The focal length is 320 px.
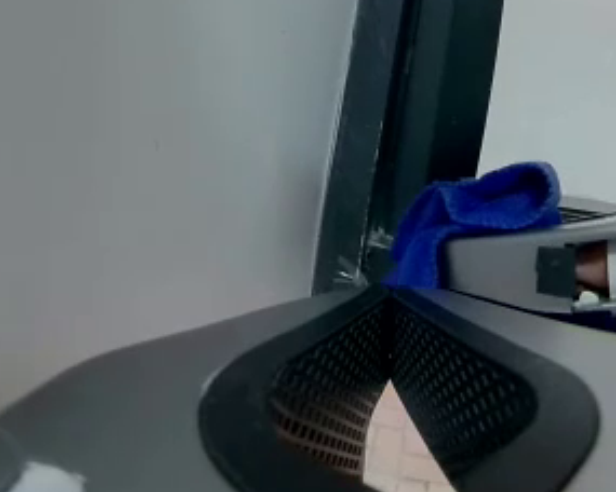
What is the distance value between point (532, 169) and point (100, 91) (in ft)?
0.54

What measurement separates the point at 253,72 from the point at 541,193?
0.14 m

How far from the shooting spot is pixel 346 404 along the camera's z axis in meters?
0.10

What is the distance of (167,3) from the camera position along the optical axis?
74mm

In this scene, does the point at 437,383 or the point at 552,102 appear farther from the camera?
the point at 552,102

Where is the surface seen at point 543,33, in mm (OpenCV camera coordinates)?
(207, -179, 196)

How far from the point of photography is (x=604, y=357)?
2.13 inches

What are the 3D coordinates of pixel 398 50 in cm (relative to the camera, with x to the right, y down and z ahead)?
(5.6, -12.5, 17.9)

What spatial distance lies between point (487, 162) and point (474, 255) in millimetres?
174

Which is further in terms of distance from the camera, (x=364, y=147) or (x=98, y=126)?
(x=364, y=147)

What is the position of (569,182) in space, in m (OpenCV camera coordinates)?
(0.242, -0.045, 0.242)

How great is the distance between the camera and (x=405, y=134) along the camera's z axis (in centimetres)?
21.3

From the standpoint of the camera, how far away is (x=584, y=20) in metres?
0.17

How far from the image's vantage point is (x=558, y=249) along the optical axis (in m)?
0.10

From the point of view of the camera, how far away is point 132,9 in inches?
2.64

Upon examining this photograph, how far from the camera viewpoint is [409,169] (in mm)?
220

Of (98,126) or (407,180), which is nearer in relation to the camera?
(98,126)

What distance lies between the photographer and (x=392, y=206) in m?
0.24

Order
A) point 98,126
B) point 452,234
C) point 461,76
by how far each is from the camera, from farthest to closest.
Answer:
1. point 461,76
2. point 452,234
3. point 98,126

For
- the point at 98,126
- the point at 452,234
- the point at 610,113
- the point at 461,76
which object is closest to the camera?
the point at 98,126

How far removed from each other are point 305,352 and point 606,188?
324mm

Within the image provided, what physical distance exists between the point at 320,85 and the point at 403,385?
0.514 feet

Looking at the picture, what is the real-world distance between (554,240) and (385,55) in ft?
0.50
